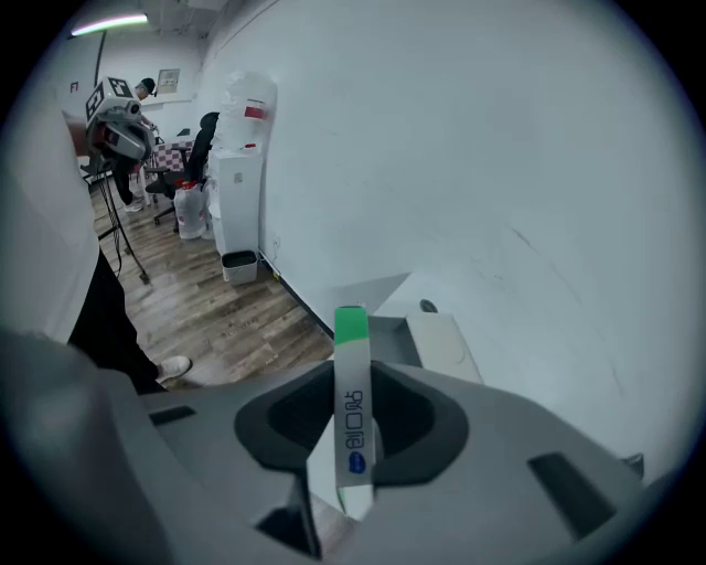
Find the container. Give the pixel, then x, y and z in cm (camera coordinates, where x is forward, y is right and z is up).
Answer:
[437,336], at (28.6, 15.9, -10.3)

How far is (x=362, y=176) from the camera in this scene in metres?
0.517

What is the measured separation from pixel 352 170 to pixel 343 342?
606 mm

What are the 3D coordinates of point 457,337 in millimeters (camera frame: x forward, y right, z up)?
(297, 212, -114)

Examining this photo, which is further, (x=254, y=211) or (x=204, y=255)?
(x=204, y=255)

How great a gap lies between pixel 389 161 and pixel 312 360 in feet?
3.392

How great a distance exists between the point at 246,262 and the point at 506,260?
1402mm

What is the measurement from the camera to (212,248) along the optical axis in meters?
1.187

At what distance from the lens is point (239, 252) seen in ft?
3.444

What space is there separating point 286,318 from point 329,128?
3.467 feet

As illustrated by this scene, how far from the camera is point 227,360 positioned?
744mm

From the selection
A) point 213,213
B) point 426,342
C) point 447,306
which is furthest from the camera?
point 213,213

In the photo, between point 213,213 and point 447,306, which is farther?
point 213,213

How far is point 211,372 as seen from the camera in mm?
663

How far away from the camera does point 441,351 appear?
0.874 feet

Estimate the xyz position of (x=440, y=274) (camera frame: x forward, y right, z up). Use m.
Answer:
(0.483, 0.274, 0.022)

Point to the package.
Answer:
(351, 342)

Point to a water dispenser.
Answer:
(236, 210)

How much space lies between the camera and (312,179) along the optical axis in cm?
65.3

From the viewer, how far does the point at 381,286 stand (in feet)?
2.125
